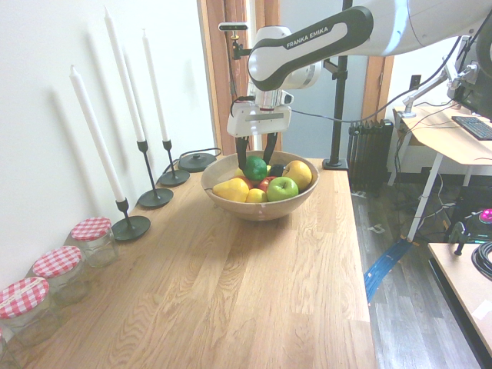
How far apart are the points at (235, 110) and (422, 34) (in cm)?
39.4
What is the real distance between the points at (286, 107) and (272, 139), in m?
0.095
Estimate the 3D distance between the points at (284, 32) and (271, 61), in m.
0.143
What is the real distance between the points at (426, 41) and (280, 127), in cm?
40.3
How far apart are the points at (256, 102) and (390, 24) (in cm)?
33.6
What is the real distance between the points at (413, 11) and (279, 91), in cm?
33.1
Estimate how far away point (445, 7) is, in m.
0.431
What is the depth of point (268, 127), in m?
0.803
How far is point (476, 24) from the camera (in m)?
0.445
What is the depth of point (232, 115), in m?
0.728
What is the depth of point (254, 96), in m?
0.736
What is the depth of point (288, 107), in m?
0.810
